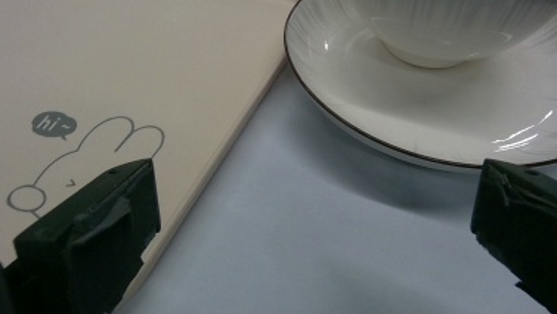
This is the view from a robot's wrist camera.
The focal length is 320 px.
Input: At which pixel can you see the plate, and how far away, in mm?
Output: 446,99, 184 millimeters
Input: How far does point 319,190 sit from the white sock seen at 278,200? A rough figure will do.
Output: not in the image
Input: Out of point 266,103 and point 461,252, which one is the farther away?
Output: point 266,103
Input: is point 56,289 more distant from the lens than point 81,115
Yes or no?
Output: no
